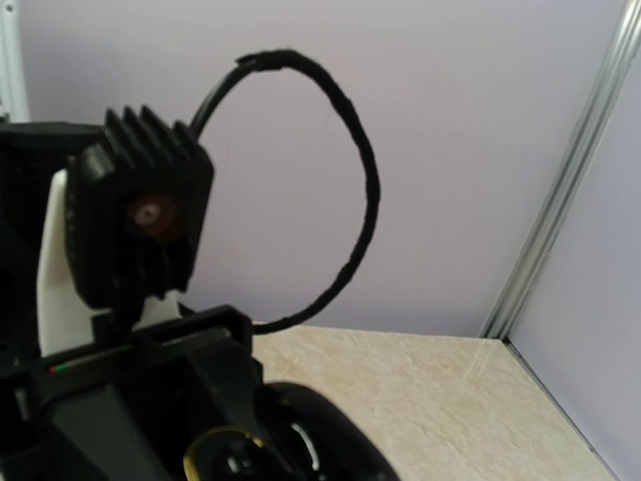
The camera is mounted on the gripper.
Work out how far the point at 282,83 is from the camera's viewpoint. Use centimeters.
60.5 cm

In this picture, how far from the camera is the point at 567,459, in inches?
23.4 in

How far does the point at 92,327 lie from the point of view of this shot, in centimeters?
16.4 cm

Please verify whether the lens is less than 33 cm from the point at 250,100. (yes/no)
No

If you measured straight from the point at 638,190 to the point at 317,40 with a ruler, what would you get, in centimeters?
49.6 cm

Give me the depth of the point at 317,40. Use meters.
0.591 m

